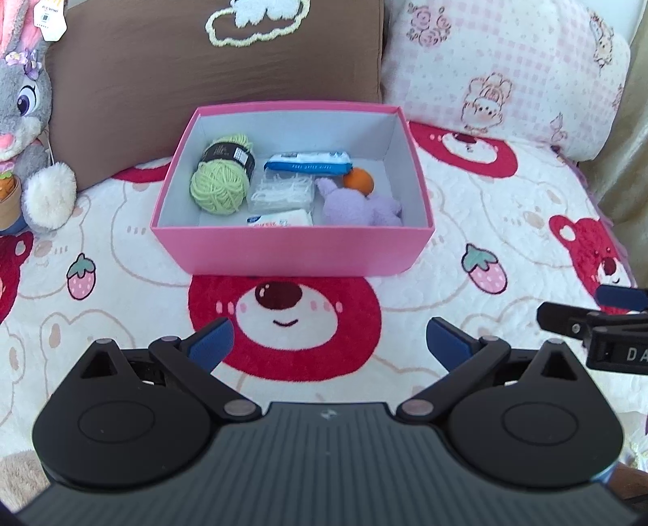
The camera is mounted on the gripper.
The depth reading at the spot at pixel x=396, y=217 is 37.4 cm.
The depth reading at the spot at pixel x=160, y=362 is 7.7 cm.
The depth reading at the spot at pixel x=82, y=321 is 30.5 cm.
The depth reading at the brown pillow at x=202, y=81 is 36.8 cm.
